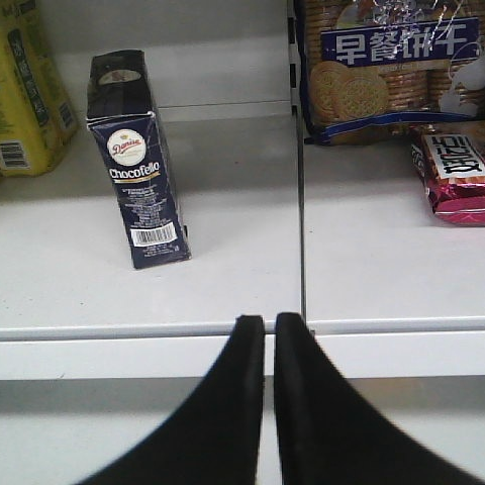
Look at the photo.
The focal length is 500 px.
Q: Need to know the nearer one: the box @ (122,121) or the cracker pack @ (388,65).
A: the box
Q: Please work out how wide the box @ (122,121) is. [cm]
A: 4.0 centimetres
